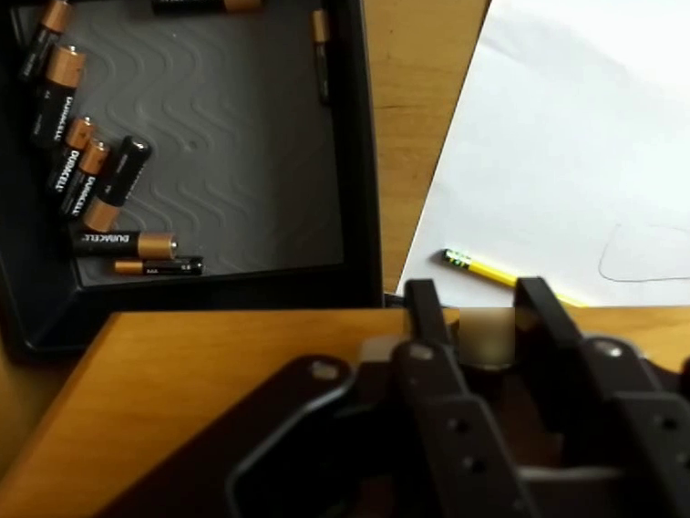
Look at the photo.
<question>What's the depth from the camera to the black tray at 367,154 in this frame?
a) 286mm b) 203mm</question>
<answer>a) 286mm</answer>
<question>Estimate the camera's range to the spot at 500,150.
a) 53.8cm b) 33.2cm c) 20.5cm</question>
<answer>b) 33.2cm</answer>
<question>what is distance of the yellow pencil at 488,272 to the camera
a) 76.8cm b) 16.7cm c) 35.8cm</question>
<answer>c) 35.8cm</answer>
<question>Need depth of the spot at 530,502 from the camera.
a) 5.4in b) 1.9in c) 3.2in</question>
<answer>c) 3.2in</answer>
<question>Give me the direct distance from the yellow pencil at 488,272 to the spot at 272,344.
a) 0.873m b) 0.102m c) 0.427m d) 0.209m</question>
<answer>d) 0.209m</answer>
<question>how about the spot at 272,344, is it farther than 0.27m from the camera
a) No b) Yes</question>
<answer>a) No</answer>
